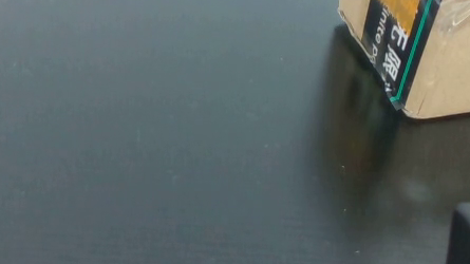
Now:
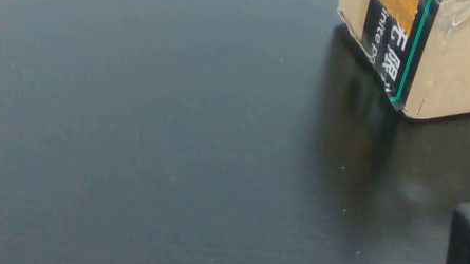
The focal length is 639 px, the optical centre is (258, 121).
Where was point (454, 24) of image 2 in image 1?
[454, 24]
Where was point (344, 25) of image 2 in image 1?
[345, 25]
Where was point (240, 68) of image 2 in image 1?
[240, 67]
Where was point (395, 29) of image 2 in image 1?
[395, 28]
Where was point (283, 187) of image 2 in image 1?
[284, 186]
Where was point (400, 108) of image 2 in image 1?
[401, 107]
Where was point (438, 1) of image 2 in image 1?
[439, 1]
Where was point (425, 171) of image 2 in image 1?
[425, 170]
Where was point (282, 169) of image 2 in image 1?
[283, 168]
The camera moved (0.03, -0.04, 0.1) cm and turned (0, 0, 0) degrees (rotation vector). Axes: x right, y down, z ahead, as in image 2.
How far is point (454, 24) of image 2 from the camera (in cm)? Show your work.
Match in image 1: (454, 24)
Lens distortion: small
Corrected for the turn = (454, 24) rotated by (0, 0, 0) degrees = (454, 24)
Parallax in x = 454 - 454 = 0 px, too small to triangulate
Depth by eye ≈ 30.1 cm
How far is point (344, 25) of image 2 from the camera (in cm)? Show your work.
Match in image 1: (345, 25)
Lens distortion: small
Corrected for the turn = (345, 25) rotated by (0, 0, 0) degrees = (345, 25)
Parallax in x = 345 - 344 = 1 px, too small to triangulate
Depth by eye ≈ 41.5 cm
